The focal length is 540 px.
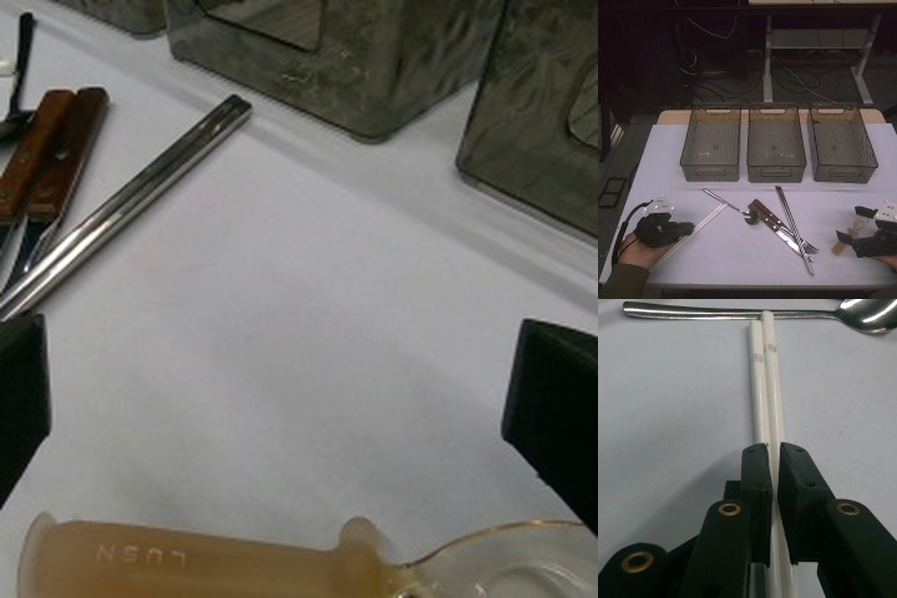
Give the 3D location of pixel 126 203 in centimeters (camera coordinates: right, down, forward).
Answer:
(-7.1, -3.9, 21.2)

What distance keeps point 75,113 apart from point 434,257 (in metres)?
0.178

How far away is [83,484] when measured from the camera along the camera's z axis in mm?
139

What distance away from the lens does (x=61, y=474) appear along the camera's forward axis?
140 millimetres

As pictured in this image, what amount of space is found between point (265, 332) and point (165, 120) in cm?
14.2

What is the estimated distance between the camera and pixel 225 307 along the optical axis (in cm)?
18.2

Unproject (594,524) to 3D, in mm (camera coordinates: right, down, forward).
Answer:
(41, 32, 82)

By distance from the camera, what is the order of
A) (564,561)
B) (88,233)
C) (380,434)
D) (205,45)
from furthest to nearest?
(205,45) > (88,233) > (380,434) > (564,561)

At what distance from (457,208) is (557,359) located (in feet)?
0.459

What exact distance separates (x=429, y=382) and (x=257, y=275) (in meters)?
0.068

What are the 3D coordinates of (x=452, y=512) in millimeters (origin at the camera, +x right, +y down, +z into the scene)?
(37, 53, 140)

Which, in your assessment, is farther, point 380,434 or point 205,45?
point 205,45

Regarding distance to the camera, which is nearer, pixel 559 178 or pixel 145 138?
pixel 559 178

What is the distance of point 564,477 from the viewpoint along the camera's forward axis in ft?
0.286

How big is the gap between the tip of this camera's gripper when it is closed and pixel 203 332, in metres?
0.067

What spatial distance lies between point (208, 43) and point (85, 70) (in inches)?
3.04

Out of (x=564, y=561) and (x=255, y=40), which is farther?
(x=255, y=40)

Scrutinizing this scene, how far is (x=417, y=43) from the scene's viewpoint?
227 mm

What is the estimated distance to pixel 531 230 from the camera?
0.212 meters

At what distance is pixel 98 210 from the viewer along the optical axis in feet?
0.686

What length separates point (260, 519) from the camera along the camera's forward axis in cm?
13.6

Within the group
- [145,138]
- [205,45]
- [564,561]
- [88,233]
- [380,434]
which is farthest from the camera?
[205,45]

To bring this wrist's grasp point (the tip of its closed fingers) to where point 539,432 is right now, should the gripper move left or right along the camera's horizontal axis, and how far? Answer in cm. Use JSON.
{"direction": "right", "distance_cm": 4.5}

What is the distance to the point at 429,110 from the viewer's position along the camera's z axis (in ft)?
0.875

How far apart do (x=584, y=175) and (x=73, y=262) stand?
181 mm

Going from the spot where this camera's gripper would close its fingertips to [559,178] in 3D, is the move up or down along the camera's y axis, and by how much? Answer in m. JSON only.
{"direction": "up", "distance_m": 0.049}

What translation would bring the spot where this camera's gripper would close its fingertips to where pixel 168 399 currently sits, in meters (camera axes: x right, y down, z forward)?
(-0.032, 0.023, 0.045)
